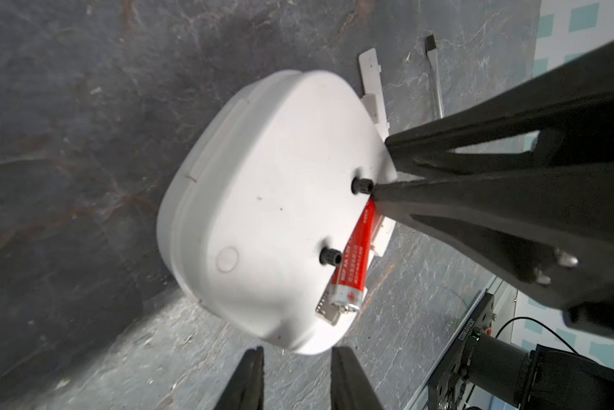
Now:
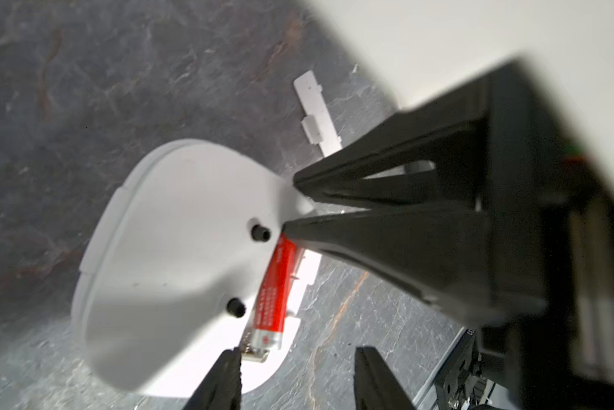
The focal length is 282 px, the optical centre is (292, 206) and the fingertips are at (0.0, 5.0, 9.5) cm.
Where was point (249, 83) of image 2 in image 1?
[322, 47]
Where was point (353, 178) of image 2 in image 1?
[458, 145]
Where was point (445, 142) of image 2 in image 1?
[595, 110]
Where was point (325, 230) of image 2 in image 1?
[441, 191]
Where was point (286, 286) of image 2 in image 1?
[367, 250]
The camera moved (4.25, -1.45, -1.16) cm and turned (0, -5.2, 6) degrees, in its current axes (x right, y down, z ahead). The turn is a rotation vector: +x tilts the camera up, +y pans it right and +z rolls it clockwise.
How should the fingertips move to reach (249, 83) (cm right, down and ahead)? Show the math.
Same point in image 1: (322, 47)
Lens distortion: small
Without the rotation = (322, 47) rotated by (0, 5.2, -6) degrees = (331, 42)
Shift in x = 331 − 249 = 82 px
Pixels from centre = 331 − 292 = 39 px
Depth = (focal length × move right − pixels from centre × move ahead) ÷ shift = (282 × 4.25 − 39 × (-1.16)) ÷ 82 = (1198.5 − (-45.24)) ÷ 82 = 1243.74 ÷ 82 = 15.2 cm
Right of the camera ≈ -2.3 cm
Down from the camera ≈ -6.2 cm
From the fingertips = (right, down, depth) − fingertips = (-2.3, -6.2, 15.2) − (0.0, 5.0, 9.5) = (-2.3, -11.2, 5.7) cm
Would the fingertips close on that exact spot? no
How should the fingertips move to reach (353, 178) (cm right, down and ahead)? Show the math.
Same point in image 1: (458, 145)
Lens distortion: small
Without the rotation = (458, 145) rotated by (0, 5.2, -6) degrees = (487, 122)
Shift in x = 487 − 353 = 134 px
Pixels from centre = 487 − 292 = 195 px
Depth = (focal length × move right − pixels from centre × move ahead) ÷ shift = (282 × 4.25 − 195 × (-1.16)) ÷ 134 = (1198.5 − (-226.2)) ÷ 134 = 1424.7 ÷ 134 = 10.6 cm
Right of the camera = (x − centre x) × depth ÷ focal length = (353 − 292) × 10.6 ÷ 282 = 2.3 cm
Down from the camera = (y − centre y) × depth ÷ focal length = (178 − 206) × 10.6 ÷ 282 = -1.1 cm
From the fingertips = (right, down, depth) − fingertips = (2.3, -1.1, 10.6) − (0.0, 5.0, 9.5) = (2.3, -6.1, 1.1) cm
Would the fingertips close on that exact spot? no
